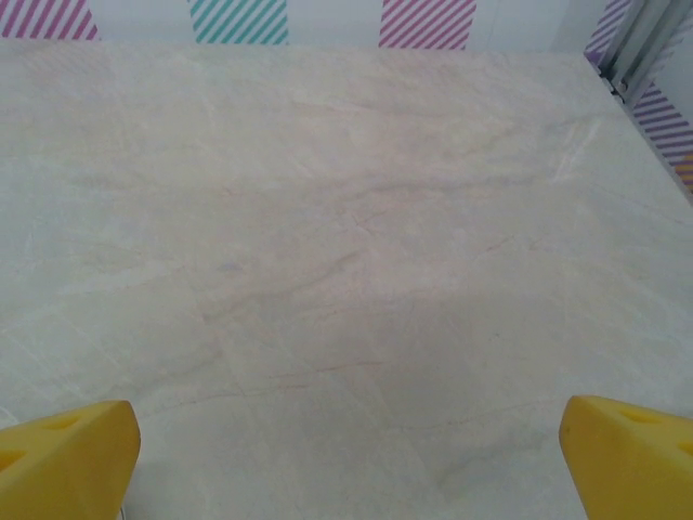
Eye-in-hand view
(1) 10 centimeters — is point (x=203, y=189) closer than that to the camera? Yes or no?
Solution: No.
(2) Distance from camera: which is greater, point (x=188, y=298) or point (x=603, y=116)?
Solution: Point (x=603, y=116).
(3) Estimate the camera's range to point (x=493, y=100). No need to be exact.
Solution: Roughly 36 centimeters.
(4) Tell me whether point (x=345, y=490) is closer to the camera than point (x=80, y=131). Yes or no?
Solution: Yes.
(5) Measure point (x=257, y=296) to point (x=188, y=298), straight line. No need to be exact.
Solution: Roughly 4 centimeters.
